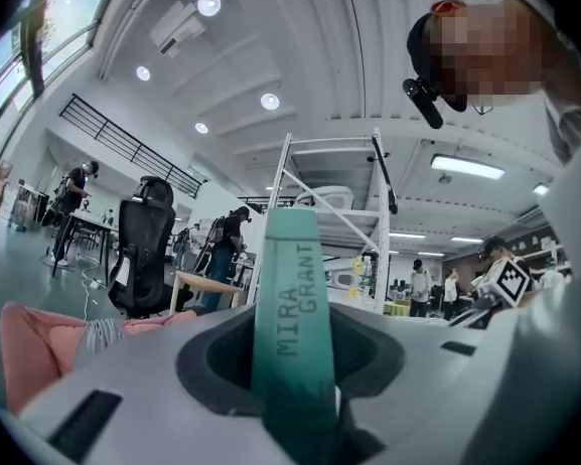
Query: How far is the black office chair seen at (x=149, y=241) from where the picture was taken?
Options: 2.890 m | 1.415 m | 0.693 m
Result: 0.693 m
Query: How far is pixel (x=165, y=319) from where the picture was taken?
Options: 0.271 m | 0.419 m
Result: 0.419 m
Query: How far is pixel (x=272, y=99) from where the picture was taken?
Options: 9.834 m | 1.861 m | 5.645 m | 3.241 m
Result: 3.241 m
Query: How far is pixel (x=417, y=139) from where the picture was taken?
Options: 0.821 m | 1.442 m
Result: 1.442 m
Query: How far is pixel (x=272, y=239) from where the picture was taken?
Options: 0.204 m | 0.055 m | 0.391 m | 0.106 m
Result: 0.106 m
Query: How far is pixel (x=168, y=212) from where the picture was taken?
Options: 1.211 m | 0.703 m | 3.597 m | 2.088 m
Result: 0.703 m
